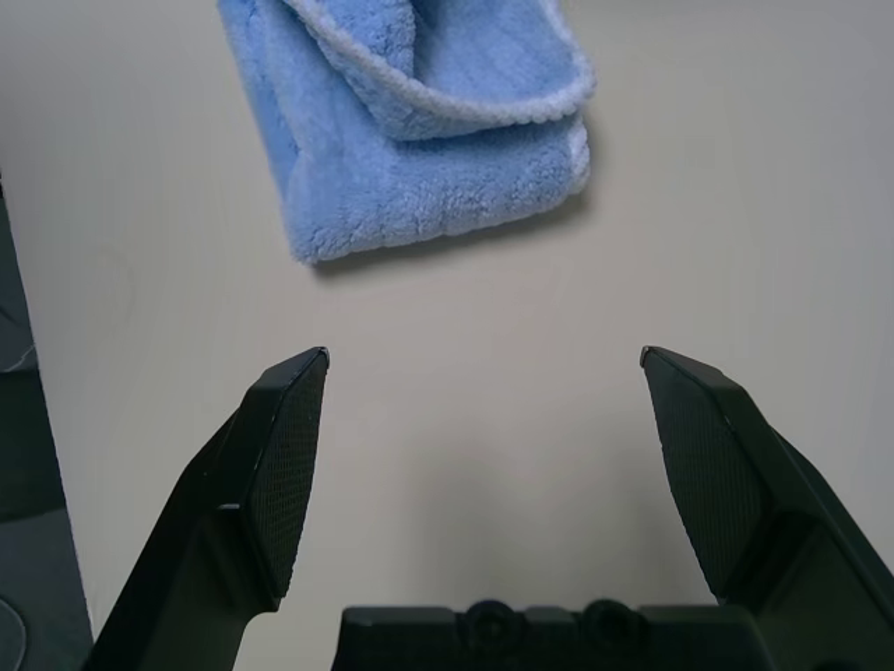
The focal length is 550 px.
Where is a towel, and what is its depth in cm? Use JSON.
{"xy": [421, 119], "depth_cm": 20.3}
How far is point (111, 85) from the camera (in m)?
0.243
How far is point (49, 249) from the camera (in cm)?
22.8
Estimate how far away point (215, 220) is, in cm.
23.4
